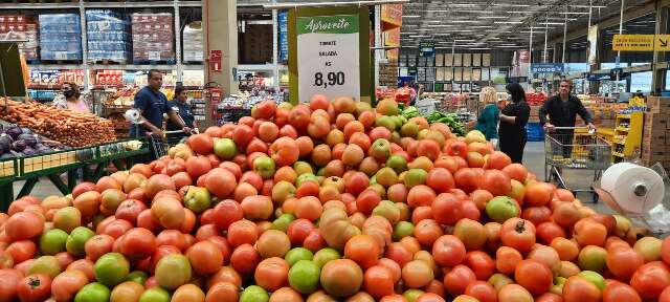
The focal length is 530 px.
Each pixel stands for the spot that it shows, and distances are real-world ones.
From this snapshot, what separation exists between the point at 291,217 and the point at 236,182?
0.96 feet

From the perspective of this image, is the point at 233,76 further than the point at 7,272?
Yes

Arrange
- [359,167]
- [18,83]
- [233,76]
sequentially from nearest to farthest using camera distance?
[359,167]
[18,83]
[233,76]

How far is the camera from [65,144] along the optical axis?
5059 mm

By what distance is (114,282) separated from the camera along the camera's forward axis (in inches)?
62.3

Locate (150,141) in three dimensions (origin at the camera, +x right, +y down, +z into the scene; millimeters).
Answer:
(-2149, -116, 6180)

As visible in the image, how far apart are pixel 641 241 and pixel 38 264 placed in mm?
1946

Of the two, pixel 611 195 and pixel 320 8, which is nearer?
pixel 611 195

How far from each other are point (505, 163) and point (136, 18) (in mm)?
7631

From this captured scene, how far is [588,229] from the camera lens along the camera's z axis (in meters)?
1.77

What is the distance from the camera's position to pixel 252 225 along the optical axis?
180 cm

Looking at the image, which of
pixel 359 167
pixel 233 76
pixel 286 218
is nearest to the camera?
pixel 286 218

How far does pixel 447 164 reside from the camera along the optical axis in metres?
2.14

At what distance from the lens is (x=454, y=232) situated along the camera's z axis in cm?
177

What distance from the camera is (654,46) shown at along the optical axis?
13141mm

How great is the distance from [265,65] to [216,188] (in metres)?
7.55

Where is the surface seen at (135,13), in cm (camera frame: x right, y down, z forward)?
(-331, -228, 882)

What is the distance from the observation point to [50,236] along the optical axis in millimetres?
1829

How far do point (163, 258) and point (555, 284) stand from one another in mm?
1196

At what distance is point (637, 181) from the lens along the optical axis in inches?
77.0

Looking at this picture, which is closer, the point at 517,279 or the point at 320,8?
the point at 517,279

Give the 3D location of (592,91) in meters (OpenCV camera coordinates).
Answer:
(14.47, -3.33, 29.92)

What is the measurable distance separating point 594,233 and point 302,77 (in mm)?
1775
